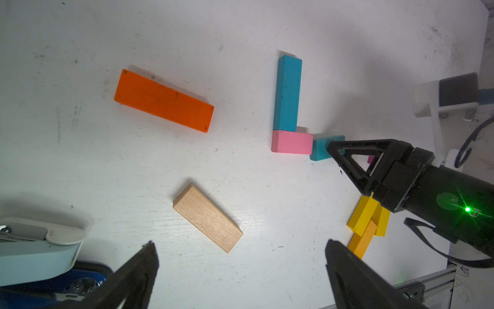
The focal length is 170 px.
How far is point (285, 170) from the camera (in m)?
0.254
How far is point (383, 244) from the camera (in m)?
0.372
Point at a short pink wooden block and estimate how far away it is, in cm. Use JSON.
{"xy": [290, 142], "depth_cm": 23.4}
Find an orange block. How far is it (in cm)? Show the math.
Location: (139, 93)
Edges: (159, 116), (169, 88)
Apparent size = sqrt((169 - 159)^2 + (116 - 88)^2) = 30 px
True size ≈ 2.9 cm
Depth = focal length * true size / apparent size = 170 * 2.9 / 30 = 16.4 cm
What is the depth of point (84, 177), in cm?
16.4
